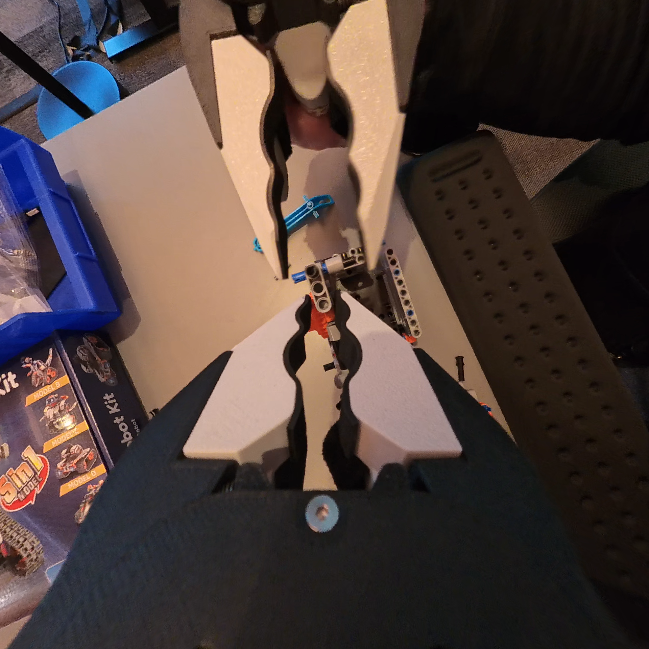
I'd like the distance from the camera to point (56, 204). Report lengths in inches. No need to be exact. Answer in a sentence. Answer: Seen from the camera, point (56, 204) lies at a depth of 11 in.
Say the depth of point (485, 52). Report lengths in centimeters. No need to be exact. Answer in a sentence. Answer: The depth of point (485, 52) is 19 cm.
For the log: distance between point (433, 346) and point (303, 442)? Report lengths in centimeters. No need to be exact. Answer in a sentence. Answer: Measured in 3D, the distance from point (433, 346) to point (303, 442) is 17 cm.
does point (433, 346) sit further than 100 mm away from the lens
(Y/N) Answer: Y
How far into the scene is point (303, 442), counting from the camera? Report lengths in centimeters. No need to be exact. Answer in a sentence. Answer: The camera is separated from point (303, 442) by 28 cm.
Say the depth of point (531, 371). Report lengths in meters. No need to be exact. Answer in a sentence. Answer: Looking through the camera, point (531, 371) is about 0.25 m away.
